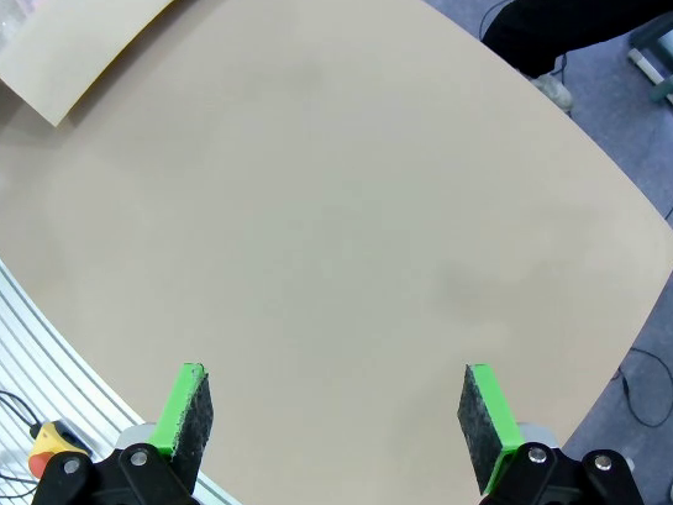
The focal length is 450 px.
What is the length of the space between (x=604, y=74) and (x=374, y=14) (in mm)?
1450

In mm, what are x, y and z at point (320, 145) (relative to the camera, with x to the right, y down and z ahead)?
(-18, -118, 479)

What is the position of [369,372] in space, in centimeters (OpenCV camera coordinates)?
(3.5, 12.5, 45.5)

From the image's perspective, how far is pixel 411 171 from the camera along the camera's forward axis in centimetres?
47.8

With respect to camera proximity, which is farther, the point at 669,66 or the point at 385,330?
the point at 669,66

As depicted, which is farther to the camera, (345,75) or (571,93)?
(571,93)

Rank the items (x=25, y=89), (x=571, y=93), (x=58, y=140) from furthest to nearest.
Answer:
(x=571, y=93) → (x=58, y=140) → (x=25, y=89)

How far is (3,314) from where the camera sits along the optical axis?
58.9 centimetres

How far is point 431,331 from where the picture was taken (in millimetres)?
461

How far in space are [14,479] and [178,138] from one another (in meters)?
0.651

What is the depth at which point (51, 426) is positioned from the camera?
21.44 inches

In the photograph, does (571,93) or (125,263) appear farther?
(571,93)

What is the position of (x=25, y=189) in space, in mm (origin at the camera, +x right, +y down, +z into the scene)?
(-398, -84, 470)

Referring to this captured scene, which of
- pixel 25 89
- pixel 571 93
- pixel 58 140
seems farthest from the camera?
pixel 571 93

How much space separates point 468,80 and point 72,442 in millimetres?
765

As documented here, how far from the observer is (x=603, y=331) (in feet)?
1.522

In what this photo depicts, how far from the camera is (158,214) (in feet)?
1.530

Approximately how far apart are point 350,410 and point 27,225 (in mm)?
450

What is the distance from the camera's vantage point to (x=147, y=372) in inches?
17.72

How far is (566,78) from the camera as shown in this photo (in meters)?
1.432

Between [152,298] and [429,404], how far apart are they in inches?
12.66

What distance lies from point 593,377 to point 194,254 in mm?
483

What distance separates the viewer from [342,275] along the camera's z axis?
0.465 meters
